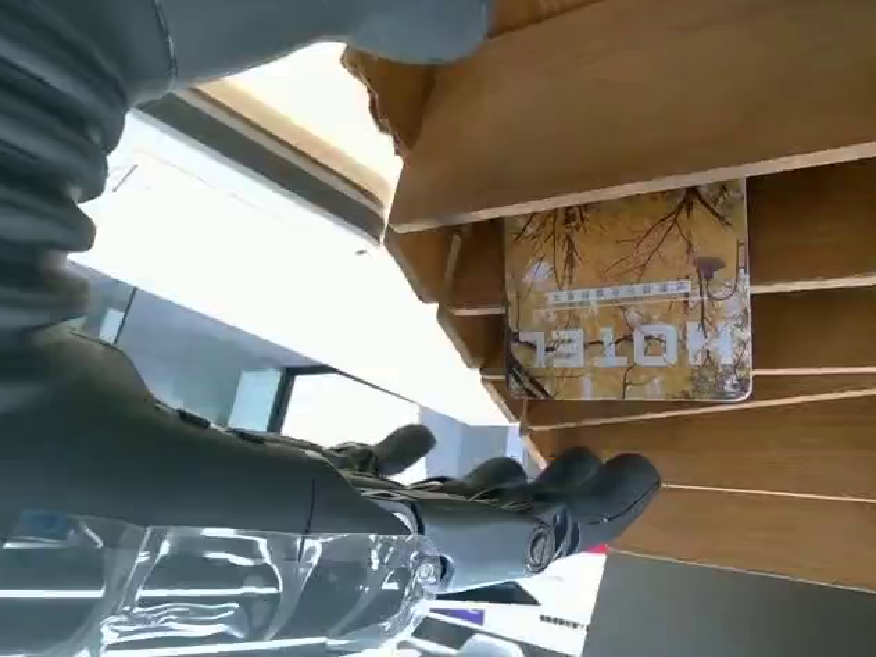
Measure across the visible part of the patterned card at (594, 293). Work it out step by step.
Physical size ≈ 5.2 cm
Edges: (507, 296), (748, 290)
Apparent size = √((748 - 507)² + (296 - 290)²) = 241 px
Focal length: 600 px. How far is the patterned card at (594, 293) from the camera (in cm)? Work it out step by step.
Depth = focal length × physical size / apparent size = 600 × 5.2 / 241 = 12.9 cm
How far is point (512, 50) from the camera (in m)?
0.140
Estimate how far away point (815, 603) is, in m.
0.237
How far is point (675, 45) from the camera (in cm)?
11.4
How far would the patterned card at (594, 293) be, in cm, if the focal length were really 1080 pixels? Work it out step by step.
Depth = focal length × physical size / apparent size = 1080 × 5.2 / 241 = 23.3 cm
